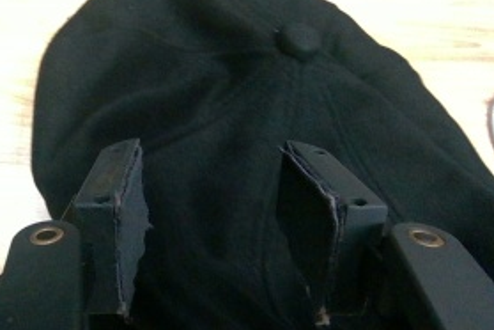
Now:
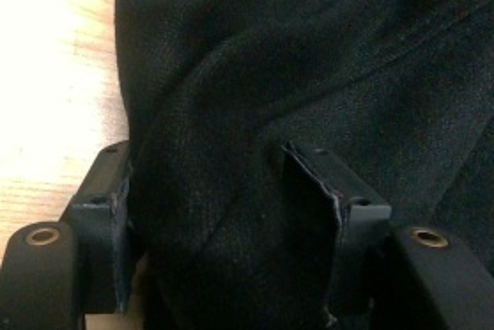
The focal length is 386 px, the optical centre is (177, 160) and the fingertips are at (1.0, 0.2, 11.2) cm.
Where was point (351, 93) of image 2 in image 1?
[205, 132]
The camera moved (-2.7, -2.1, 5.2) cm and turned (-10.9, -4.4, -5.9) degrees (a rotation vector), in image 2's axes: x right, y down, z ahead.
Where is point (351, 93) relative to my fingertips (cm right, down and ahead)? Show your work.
Same point in image 1: (205, 132)
Lens distortion: small
Without the rotation = (205, 132) rotated by (10.9, 4.4, 5.9) degrees = (243, 60)
Parallax in x = 243 - 351 = -108 px
Pixels from centre = 243 - 177 = 66 px
Depth = (focal length * move right - pixels from centre * move ahead) / parallax = (386 * (-2.7) - 66 * 5.2) / (-108) = (-1042.2 - 343.2) / (-108) = -1385.4 / (-108) = 12.8 cm
Right of the camera = (x - centre x) * depth / focal length = (351 - 177) * 12.8 / 386 = 5.8 cm
Down from the camera = (y - centre y) * depth / focal length = (93 - 160) * 12.8 / 386 = -2.2 cm
Offset = (right, down, depth) - fingertips = (5.8, -2.2, 12.8) - (1.0, 0.2, 11.2) = (4.8, -2.4, 1.6) cm
Between the fingers? no
